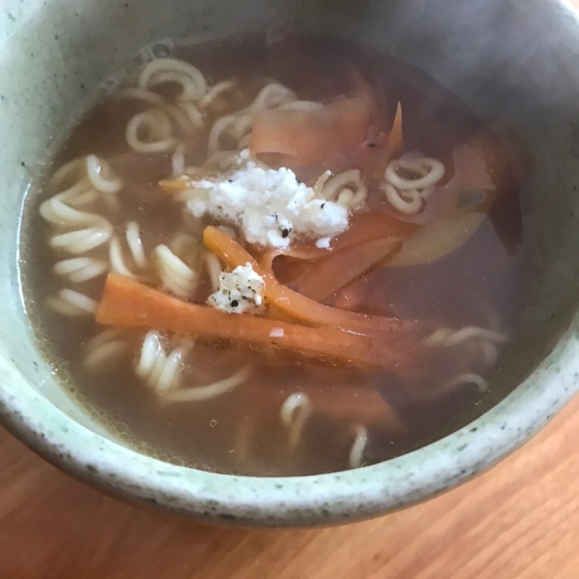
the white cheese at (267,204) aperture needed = 0.6 in
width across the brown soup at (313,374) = 4.3 in
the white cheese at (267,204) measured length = 1.4 in
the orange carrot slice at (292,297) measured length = 1.8 in
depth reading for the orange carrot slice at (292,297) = 8.6 in
